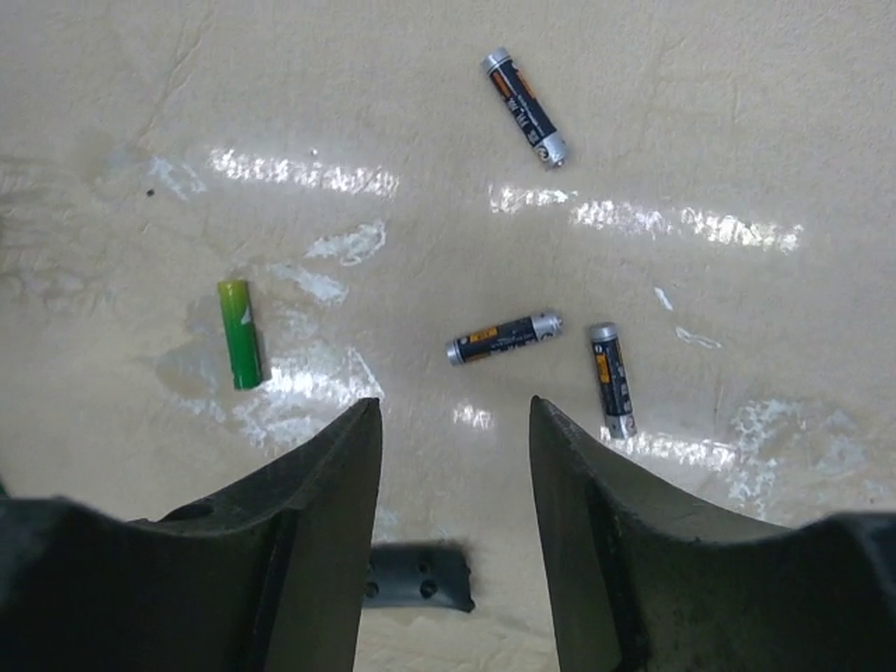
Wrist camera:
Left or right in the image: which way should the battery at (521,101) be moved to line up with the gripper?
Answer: Left.
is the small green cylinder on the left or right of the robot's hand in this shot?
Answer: Left.
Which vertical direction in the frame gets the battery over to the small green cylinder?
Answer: Down.
